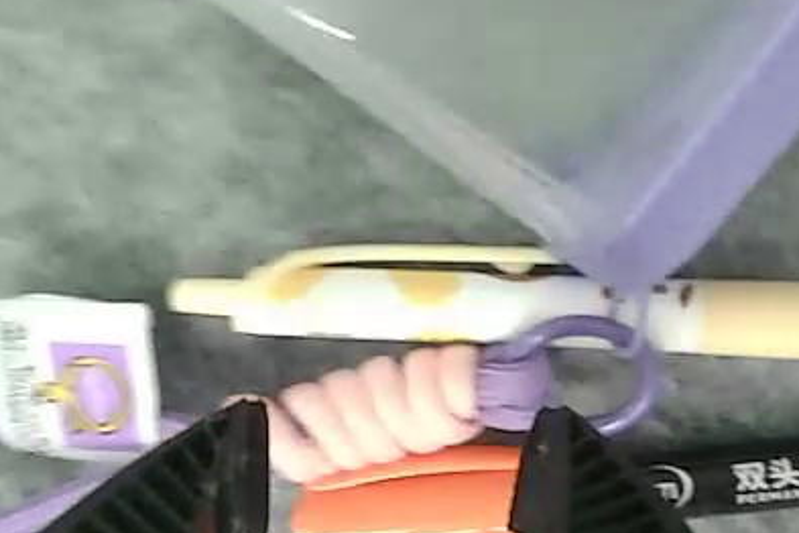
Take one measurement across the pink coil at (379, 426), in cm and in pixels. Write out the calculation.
Actual span ≈ 1.7 cm
Endpoints: (362, 362), (389, 462)
Span in pixels = sqrt((389 - 362)^2 + (462 - 362)^2) = 104 px
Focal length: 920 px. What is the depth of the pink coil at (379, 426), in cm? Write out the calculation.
Distance from the camera = focal length * actual span / span in pixels = 920 * 1.7 / 104 = 15.0 cm
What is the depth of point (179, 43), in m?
0.149
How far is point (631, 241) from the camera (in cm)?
14.2
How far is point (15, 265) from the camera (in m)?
0.170
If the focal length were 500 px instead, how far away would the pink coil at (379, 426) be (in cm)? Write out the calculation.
Distance from the camera = focal length * actual span / span in pixels = 500 * 1.7 / 104 = 8.2 cm
